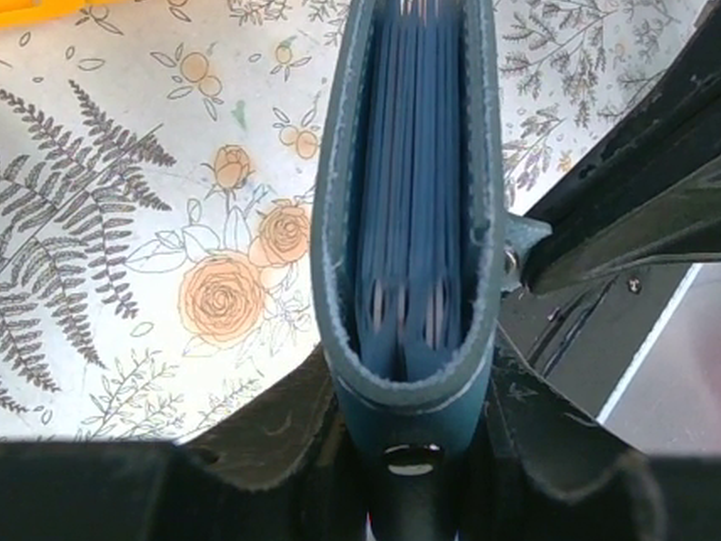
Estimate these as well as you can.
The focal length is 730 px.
How far off is the spot at (629, 216) from whoever took this picture?
a. 9.1 cm
b. 6.5 cm
c. 4.6 cm
d. 12.7 cm
Answer: d. 12.7 cm
Calculate the distance from the spot at (123, 80) to the spot at (681, 302).
a. 41.3 cm
b. 23.4 cm
Answer: a. 41.3 cm
What's the z-distance of the spot at (117, 233) from the camera?
a. 17.2 cm
b. 86.2 cm
c. 50.4 cm
d. 29.4 cm
Answer: d. 29.4 cm
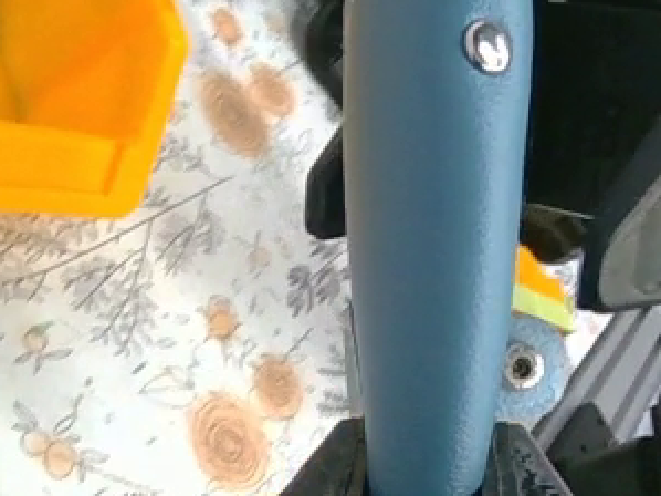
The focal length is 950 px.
How far off is the spot at (264, 357) from whoever took this picture?
a. 29.2 cm
b. 41.8 cm
c. 20.4 cm
Answer: b. 41.8 cm
Calculate the distance from the spot at (290, 207) to the spot at (54, 344).
a. 11.2 cm
b. 16.6 cm
Answer: b. 16.6 cm
What's the z-distance of the spot at (290, 207) from the camera?
a. 92.5 cm
b. 48.0 cm
Answer: b. 48.0 cm
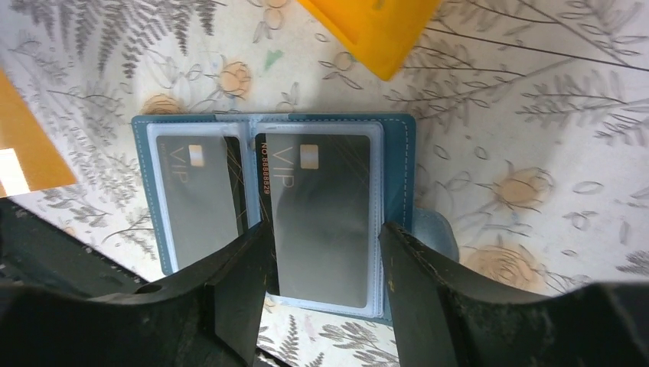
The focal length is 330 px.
How far off is the spot at (346, 154) from whoever took this picture?
a. 7.0 cm
b. 14.4 cm
Answer: b. 14.4 cm
Calculate the distance from the spot at (295, 265) to the spot at (219, 293).
a. 9.0 cm
b. 3.4 cm
c. 5.5 cm
Answer: a. 9.0 cm
What's the z-distance of the spot at (470, 219) from the camera?
a. 14.2 cm
b. 20.6 cm
Answer: a. 14.2 cm
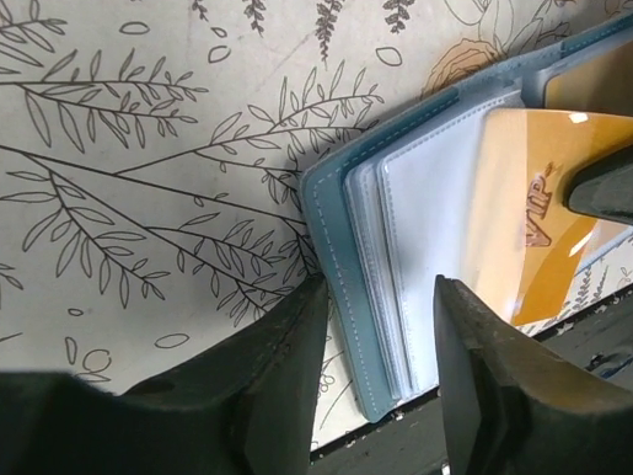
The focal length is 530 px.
How far off is the spot at (255, 352) from whoever took this picture?
a. 21.1 cm
b. 13.9 cm
c. 9.1 cm
Answer: c. 9.1 cm
Calculate the distance from the spot at (165, 340) to the spot at (161, 158).
a. 2.9 cm
b. 4.5 cm
c. 7.1 cm
Answer: b. 4.5 cm
What's the z-distance of the spot at (360, 433) from the camera?
a. 19.3 cm
b. 11.8 cm
Answer: a. 19.3 cm
